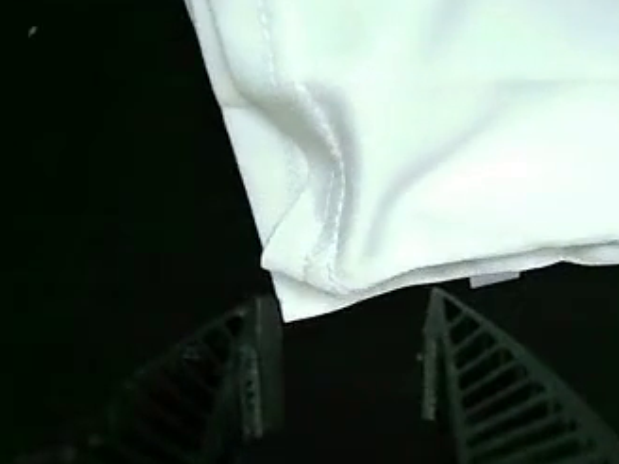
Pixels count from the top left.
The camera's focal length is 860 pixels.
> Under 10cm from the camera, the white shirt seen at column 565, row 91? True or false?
False.
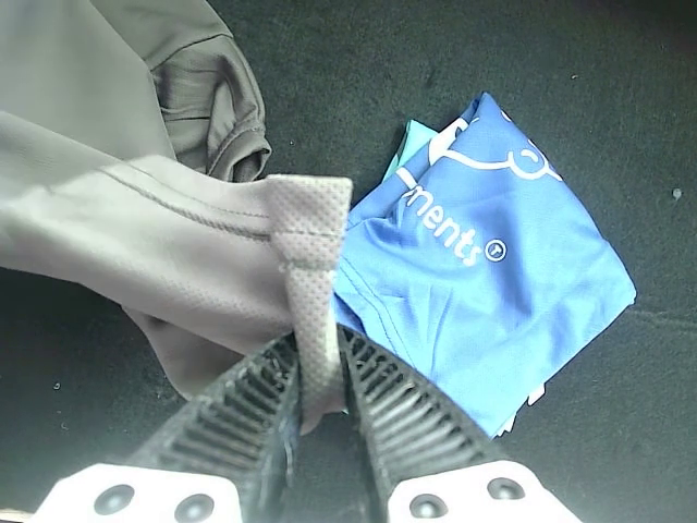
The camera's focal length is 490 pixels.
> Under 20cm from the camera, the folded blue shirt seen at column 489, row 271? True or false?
False.
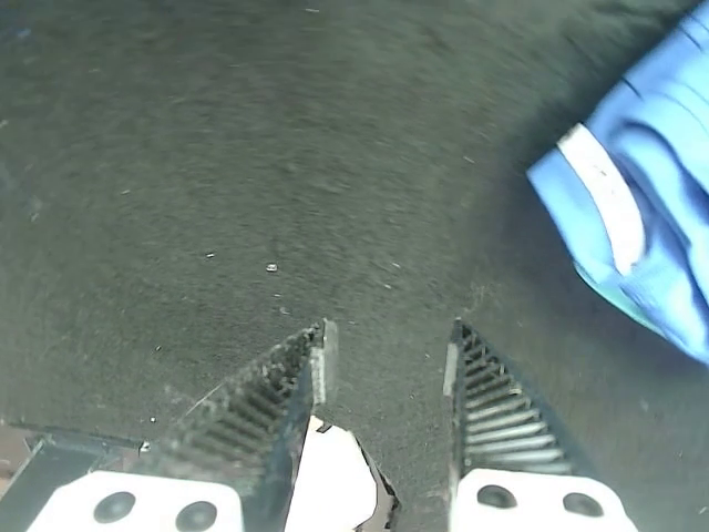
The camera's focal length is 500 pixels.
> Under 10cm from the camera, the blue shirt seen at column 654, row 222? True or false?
False.
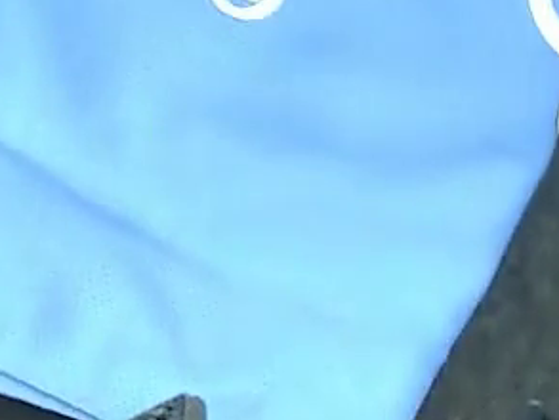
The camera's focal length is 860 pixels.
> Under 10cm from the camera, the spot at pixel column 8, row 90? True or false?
False.
